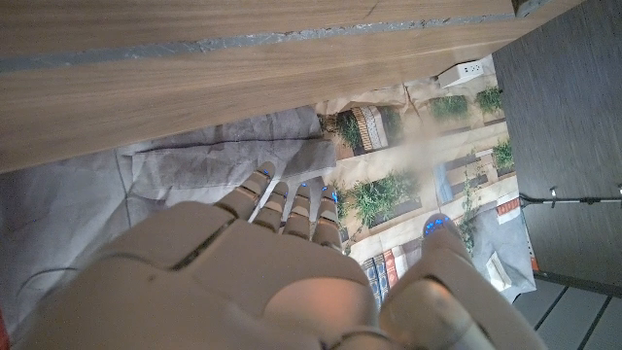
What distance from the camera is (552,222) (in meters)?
1.530

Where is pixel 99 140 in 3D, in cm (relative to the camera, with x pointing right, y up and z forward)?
(-33.6, 6.1, 34.0)

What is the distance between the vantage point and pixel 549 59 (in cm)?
134.7

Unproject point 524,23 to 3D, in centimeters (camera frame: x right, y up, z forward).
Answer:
(52.1, 36.5, 54.1)

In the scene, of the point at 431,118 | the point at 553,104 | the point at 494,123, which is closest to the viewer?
the point at 431,118

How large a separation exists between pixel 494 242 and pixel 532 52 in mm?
1397

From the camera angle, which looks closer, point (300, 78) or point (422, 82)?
point (300, 78)

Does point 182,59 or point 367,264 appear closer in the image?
point 182,59

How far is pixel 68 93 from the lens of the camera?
0.747ft

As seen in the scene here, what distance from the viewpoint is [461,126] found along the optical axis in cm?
76.4

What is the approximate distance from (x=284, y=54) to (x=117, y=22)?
17.7 cm

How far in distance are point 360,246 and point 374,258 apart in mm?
55

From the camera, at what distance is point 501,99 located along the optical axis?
867 mm

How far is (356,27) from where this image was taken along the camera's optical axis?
0.980 ft

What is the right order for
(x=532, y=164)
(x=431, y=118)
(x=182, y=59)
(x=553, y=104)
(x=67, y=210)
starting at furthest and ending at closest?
(x=532, y=164) > (x=553, y=104) > (x=431, y=118) > (x=67, y=210) > (x=182, y=59)

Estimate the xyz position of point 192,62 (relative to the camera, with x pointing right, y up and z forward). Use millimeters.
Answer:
(-140, 128, 250)

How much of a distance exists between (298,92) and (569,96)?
1815 millimetres

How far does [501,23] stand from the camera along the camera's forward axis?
1.594 ft

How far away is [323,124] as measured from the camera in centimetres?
55.7

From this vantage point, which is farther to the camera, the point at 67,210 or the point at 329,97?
the point at 329,97

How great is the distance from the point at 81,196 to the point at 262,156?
32.0cm

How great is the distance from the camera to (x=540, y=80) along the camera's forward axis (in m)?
1.398

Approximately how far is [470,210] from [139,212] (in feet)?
2.995
